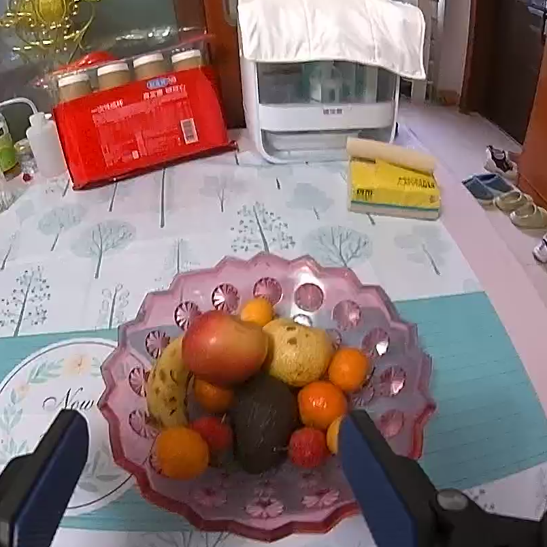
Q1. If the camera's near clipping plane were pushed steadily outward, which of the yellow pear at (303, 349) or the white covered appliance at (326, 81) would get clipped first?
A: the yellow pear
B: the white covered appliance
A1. A

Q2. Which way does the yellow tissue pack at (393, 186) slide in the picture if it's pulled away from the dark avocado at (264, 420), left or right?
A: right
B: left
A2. A

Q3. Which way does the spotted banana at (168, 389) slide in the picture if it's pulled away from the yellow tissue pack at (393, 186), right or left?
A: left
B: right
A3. A

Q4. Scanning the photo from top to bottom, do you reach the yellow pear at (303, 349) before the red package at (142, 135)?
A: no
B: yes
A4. A

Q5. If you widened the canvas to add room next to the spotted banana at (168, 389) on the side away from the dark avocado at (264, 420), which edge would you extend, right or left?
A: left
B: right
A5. A

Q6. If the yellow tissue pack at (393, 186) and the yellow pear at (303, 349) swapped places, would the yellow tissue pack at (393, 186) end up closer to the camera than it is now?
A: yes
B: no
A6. A

